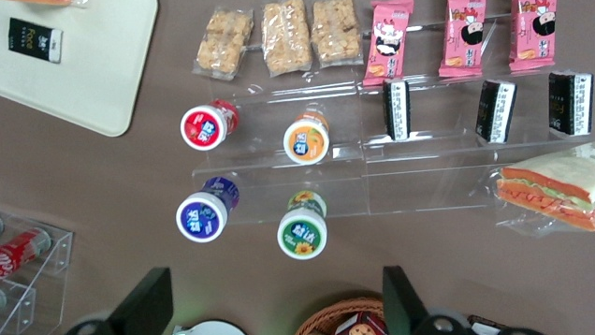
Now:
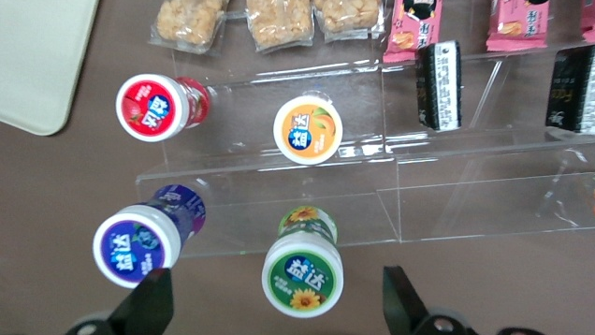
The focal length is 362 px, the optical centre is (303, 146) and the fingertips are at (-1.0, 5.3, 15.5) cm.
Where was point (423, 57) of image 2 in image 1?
[384, 91]
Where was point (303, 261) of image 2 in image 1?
[302, 225]
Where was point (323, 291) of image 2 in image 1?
[314, 243]
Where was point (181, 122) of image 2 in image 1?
[222, 137]
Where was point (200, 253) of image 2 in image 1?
[237, 220]
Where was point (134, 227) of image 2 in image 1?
[200, 206]
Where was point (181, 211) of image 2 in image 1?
[226, 195]
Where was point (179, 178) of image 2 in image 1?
[220, 172]
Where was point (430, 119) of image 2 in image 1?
[389, 132]
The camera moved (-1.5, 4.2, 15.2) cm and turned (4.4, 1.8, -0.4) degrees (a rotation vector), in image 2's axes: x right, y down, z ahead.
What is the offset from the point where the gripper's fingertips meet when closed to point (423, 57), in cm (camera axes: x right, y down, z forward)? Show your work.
Same point in image 1: (384, 91)
Lens distortion: small
Corrected for the turn = (384, 91) rotated by (-4.4, -1.8, 0.4) degrees = (372, 120)
Disparity in y = 120 − 57 = 63 px
Pixels from centre = 120 − 146 = -26 px
Depth = (focal length × move down − pixels from centre × move ahead) / disparity = (362 × 4.2 − (-26) × 15.2) / 63 = (1520.4 − (-395.2)) / 63 = 1915.6 / 63 = 30.4 cm
Right of the camera = (x − centre x) × depth / focal length = (423 − 303) × 30.4 / 362 = 10.1 cm
Down from the camera = (y − centre y) × depth / focal length = (57 − 146) × 30.4 / 362 = -7.5 cm
Offset = (right, down, depth) − fingertips = (10.1, -7.5, 30.4) − (-1.0, 5.3, 15.5) = (11.1, -12.8, 14.9) cm
If I closed now, would that point be between the fingertips? no
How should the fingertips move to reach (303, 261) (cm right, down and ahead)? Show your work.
Same point in image 1: (302, 225)
Lens distortion: small, but there's too little parallax to triangulate reliably
Depth by eye ≈ 23.5 cm
Right of the camera = (x − centre x) × depth / focal length = (303 − 303) × 23.5 / 362 = 0.0 cm
Down from the camera = (y − centre y) × depth / focal length = (261 − 146) × 23.5 / 362 = 7.5 cm
Offset = (right, down, depth) − fingertips = (0.0, 7.5, 23.5) − (-1.0, 5.3, 15.5) = (1.0, 2.2, 8.0) cm
If I closed now, would that point be between the fingertips? no
